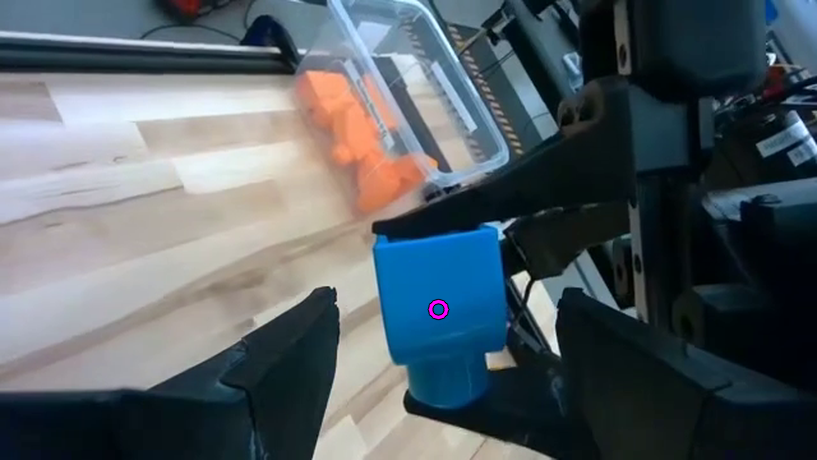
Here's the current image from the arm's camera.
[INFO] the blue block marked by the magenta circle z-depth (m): 0.102
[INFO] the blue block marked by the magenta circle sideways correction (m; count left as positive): 0.004
